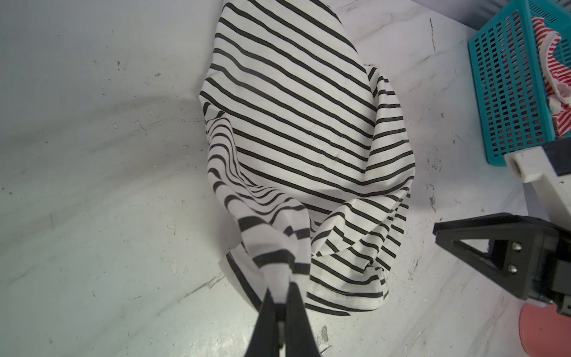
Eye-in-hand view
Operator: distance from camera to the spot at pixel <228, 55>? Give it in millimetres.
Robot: 252 millimetres
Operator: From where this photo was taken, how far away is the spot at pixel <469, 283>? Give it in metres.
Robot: 0.385 metres
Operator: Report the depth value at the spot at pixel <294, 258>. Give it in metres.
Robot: 0.103 metres
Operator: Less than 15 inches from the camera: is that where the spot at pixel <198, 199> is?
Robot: yes
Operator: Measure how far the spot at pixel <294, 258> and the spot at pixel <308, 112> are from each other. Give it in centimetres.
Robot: 22.3 centimetres
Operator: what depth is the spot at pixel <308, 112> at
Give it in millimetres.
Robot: 288 millimetres
